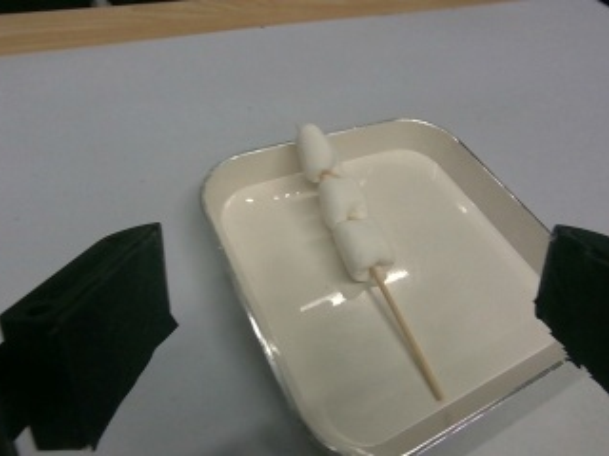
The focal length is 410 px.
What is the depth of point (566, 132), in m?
0.294
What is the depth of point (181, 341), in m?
0.164
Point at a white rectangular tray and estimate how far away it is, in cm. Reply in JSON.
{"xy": [467, 236], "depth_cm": 21.7}
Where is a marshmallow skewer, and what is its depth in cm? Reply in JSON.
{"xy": [362, 247], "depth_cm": 18.9}
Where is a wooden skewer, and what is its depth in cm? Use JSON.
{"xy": [415, 350], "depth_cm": 17.2}
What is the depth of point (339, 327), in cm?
17.5
